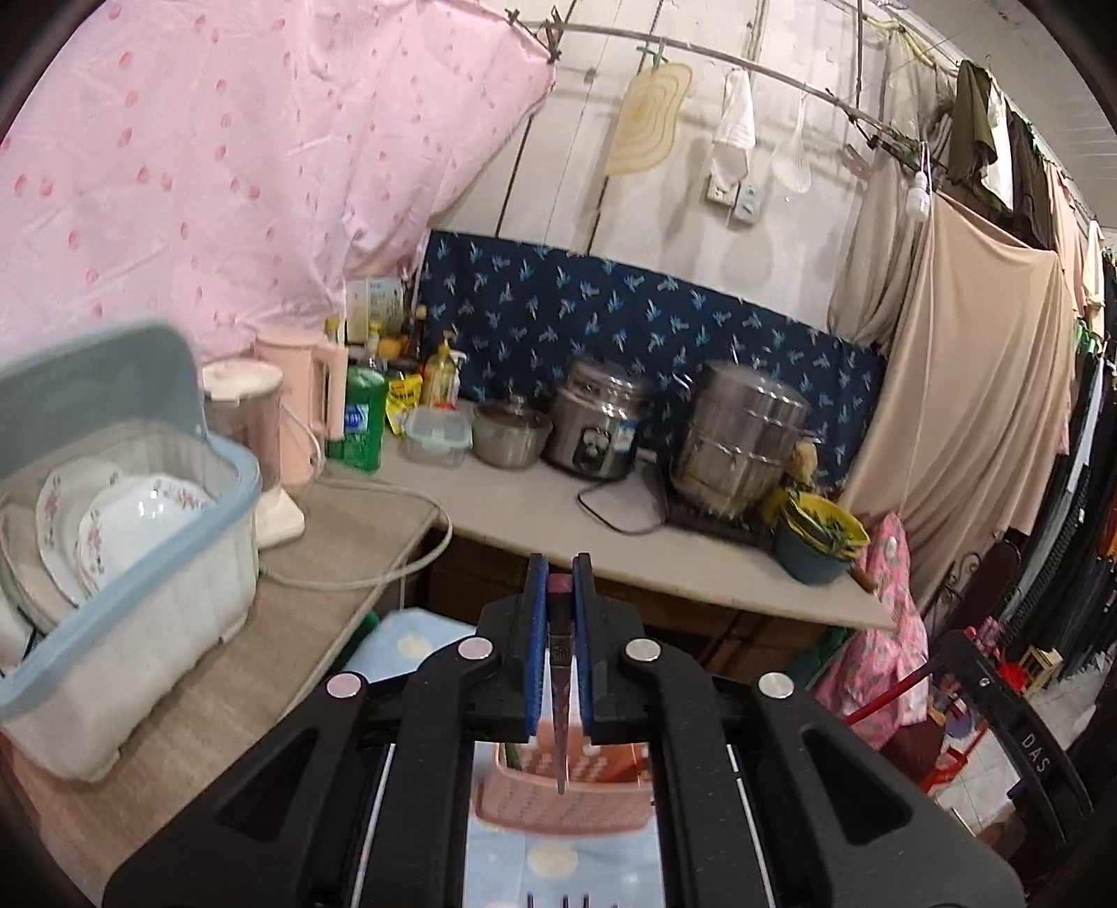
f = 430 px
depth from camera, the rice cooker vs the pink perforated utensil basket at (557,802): farther
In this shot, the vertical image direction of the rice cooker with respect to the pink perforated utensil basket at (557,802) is up.
